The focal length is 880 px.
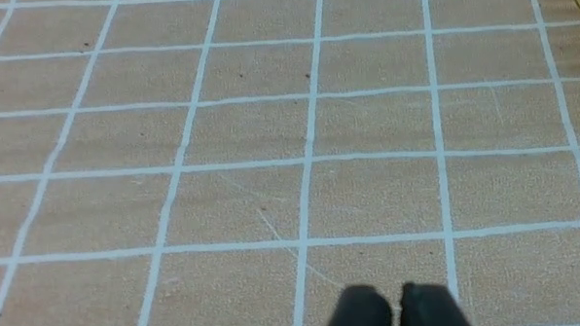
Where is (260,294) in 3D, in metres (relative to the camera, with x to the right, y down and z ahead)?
(-0.009, 0.041, 0.281)

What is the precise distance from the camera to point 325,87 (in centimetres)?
35.2

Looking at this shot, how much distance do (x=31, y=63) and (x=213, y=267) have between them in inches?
5.90

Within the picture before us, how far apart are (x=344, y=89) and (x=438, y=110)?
0.040 metres

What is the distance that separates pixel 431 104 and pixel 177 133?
0.323 ft

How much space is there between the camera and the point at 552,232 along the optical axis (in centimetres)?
28.2

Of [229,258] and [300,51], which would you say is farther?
[300,51]

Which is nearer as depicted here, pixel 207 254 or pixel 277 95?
pixel 207 254

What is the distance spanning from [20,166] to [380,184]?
0.135 m

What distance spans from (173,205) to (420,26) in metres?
0.136

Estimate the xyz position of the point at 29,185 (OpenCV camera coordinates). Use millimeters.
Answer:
(-94, 8, 331)

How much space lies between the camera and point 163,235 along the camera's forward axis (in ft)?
1.000

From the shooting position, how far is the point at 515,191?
297 mm

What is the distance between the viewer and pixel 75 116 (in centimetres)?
35.7

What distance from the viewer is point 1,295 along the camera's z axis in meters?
0.295

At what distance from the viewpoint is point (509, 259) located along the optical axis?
27.7 centimetres

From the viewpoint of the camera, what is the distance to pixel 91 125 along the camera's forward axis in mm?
352

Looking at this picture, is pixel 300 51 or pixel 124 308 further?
pixel 300 51

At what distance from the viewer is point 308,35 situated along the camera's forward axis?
1.245 ft

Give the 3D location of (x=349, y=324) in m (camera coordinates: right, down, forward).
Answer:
(0.007, 0.019, 0.102)

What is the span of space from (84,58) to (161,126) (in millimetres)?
62
